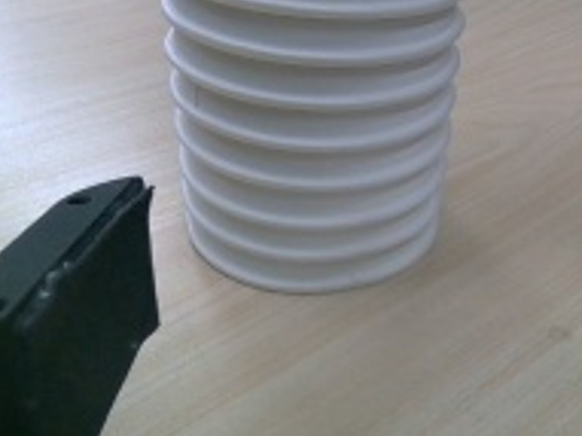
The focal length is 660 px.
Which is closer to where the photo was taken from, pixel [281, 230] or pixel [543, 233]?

pixel [281, 230]

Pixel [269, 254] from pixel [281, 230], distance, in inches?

0.4in

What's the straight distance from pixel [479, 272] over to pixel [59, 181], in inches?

6.2in

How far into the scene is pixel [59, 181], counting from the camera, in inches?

10.0in

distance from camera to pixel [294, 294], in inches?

7.9in

